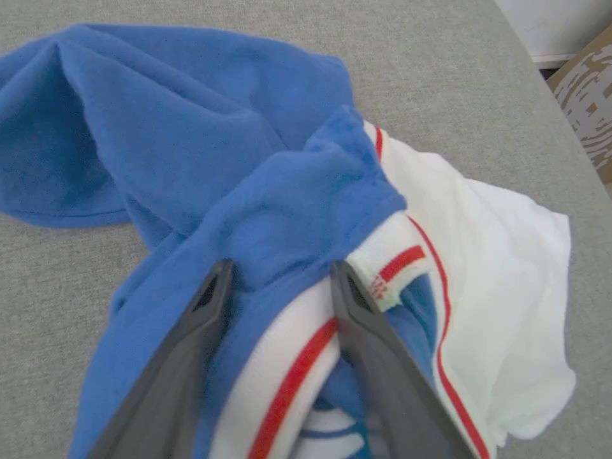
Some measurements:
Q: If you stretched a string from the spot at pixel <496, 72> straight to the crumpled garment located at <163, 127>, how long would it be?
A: 9 in
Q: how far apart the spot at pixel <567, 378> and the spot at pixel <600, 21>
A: 30 in
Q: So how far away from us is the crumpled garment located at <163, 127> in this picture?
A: 5 in
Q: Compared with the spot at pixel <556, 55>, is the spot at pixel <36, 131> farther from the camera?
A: no
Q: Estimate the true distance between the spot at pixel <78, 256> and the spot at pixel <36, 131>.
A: 2 in
